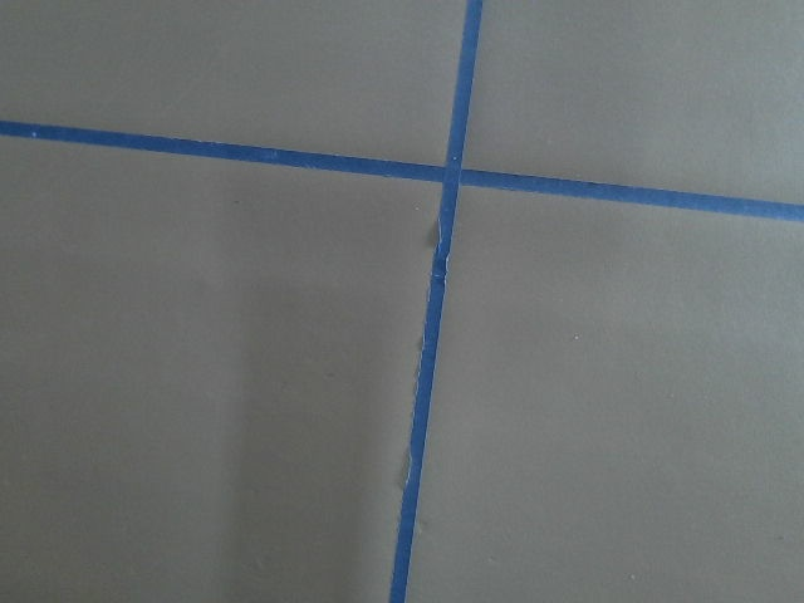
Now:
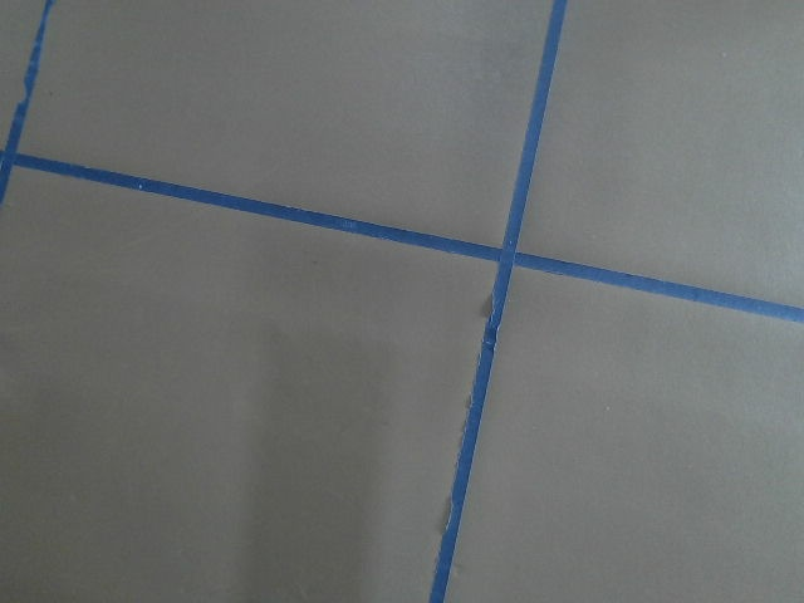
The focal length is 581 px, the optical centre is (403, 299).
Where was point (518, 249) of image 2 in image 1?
[463, 165]
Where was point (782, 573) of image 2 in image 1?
[782, 504]
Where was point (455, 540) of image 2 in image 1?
[417, 495]
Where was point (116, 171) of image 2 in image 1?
[6, 119]
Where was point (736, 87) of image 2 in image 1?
out of view
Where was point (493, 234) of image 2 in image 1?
[434, 151]
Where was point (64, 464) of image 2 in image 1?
out of view
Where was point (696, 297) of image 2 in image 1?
[672, 202]
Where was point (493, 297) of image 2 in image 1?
[439, 223]
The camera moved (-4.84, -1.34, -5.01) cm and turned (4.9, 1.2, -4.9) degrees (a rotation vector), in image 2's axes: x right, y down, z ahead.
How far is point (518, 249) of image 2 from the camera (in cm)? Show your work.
Same point in image 1: (463, 165)
Lens distortion: small
Without the rotation = (463, 165) rotated by (-4.9, -1.2, 4.9) degrees = (459, 222)
Disparity in x = 459 − 518 = -59 px
Pixels from centre = 459 − 403 = 56 px
Depth = (focal length × move right − pixels from centre × move ahead) ÷ disparity = (581 × (-4.84) − 56 × (-5.01)) ÷ (-59) = (-2812.04 − (-280.56)) ÷ (-59) = -2531.48 ÷ (-59) = 42.9 cm
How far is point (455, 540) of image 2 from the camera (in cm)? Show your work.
Same point in image 1: (417, 495)
Lens distortion: small
Without the rotation = (417, 495) rotated by (-4.9, -1.2, 4.9) degrees = (386, 552)
Disparity in x = 386 − 455 = -69 px
Pixels from centre = 386 − 403 = -17 px
Depth = (focal length × move right − pixels from centre × move ahead) ÷ disparity = (581 × (-4.84) − (-17) × (-5.01)) ÷ (-69) = (-2812.04 − 85.17) ÷ (-69) = -2897.21 ÷ (-69) = 42.0 cm
